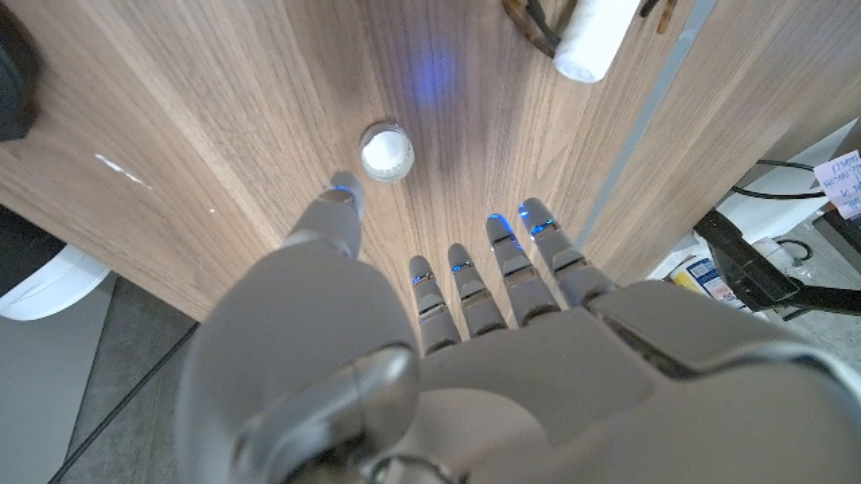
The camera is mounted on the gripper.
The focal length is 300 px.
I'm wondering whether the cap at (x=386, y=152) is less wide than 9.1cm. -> yes
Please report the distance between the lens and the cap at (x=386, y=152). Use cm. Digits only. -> 20.4
